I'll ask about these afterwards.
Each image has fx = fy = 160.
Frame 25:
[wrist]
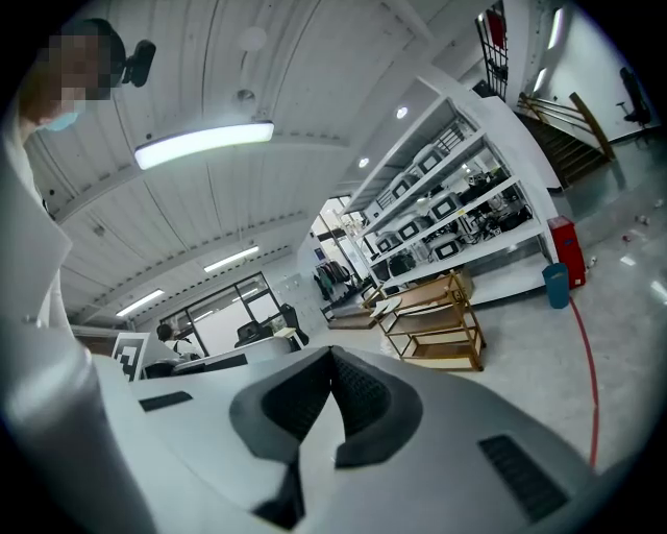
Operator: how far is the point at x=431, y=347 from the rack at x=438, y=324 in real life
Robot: 0.54 m
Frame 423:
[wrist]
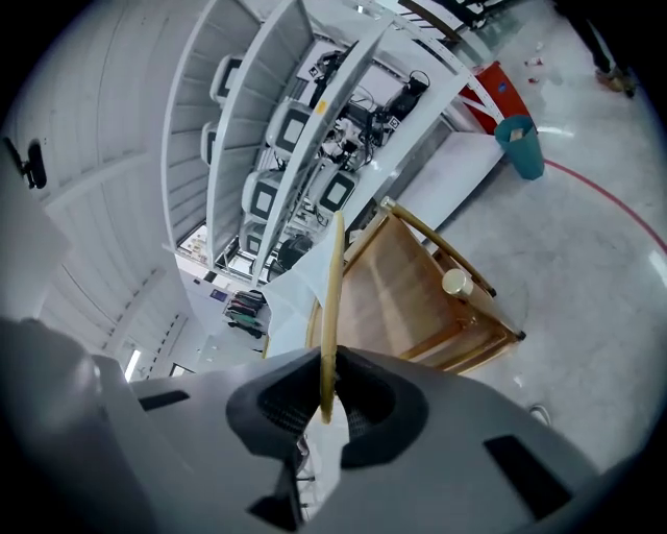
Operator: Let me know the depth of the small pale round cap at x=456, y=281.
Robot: 0.12 m
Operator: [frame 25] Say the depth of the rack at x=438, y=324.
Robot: 0.92 m
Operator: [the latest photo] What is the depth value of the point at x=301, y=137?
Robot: 0.57 m
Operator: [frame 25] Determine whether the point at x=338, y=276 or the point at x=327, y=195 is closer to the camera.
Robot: the point at x=327, y=195
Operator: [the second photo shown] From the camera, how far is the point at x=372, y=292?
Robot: 0.31 m
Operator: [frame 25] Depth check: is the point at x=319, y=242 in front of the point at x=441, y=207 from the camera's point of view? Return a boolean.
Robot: false
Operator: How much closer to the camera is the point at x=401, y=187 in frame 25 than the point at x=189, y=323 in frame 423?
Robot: 1.52 m
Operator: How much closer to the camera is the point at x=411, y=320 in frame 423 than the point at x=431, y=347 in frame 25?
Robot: 1.05 m
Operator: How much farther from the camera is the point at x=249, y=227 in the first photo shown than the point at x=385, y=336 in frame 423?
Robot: 2.73 m
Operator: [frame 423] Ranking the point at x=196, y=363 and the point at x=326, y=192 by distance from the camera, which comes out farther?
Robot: the point at x=196, y=363
